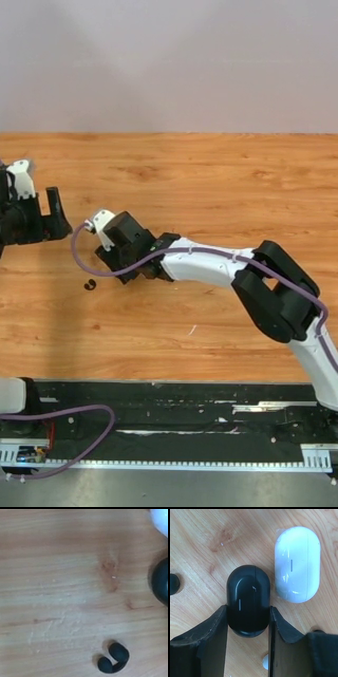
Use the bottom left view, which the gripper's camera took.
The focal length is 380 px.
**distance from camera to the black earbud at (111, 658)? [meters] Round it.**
0.31 meters

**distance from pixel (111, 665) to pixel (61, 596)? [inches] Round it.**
3 inches

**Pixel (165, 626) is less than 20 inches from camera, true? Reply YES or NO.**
YES

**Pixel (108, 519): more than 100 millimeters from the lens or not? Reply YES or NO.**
YES

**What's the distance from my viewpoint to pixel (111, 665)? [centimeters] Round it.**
30 centimeters

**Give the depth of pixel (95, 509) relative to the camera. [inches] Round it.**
12 inches

